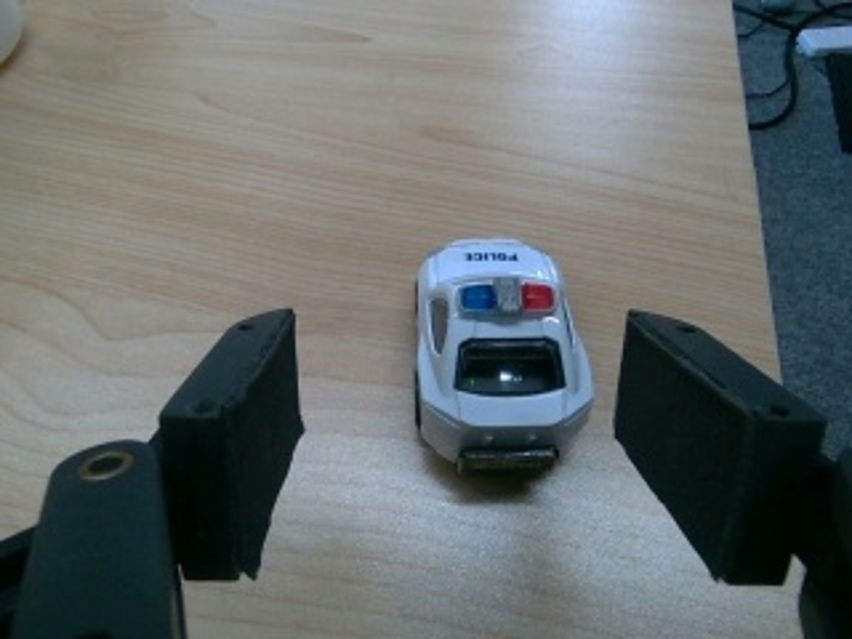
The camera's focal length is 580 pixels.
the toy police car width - 4 cm
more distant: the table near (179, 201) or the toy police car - The table
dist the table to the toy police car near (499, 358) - 13 cm
